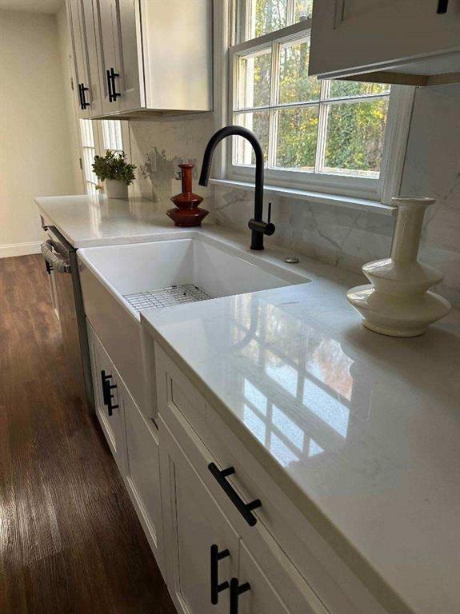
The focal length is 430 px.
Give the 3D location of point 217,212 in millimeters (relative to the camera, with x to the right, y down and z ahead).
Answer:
(-61, -454, 2068)

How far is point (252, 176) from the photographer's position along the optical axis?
1830 mm

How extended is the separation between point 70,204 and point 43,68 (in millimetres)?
3159

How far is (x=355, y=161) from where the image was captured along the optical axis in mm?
1341

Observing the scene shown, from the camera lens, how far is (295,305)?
1.02 metres

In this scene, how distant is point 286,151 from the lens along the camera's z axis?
1650mm

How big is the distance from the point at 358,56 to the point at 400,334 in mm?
502

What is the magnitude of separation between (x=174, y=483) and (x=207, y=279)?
96 cm

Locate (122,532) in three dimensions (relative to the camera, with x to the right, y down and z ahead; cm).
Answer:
(-38, 80, 152)

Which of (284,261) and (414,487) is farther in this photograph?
(284,261)

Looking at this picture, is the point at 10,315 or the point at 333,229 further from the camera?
the point at 10,315

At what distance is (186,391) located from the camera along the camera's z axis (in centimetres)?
82

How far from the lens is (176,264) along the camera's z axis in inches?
74.0

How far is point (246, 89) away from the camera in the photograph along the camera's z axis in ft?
6.07

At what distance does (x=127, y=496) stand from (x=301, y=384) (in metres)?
1.27

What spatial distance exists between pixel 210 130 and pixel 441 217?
1353 millimetres

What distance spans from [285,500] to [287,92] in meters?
1.50

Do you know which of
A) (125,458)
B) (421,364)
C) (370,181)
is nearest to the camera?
(421,364)

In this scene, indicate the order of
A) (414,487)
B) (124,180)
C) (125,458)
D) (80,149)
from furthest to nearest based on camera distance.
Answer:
(80,149)
(124,180)
(125,458)
(414,487)

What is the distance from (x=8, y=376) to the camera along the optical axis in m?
2.51

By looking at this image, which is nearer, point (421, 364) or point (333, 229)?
point (421, 364)

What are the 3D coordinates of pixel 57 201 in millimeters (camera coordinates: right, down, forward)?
(-1101, -676, 2750)

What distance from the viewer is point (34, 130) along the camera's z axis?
16.2 feet
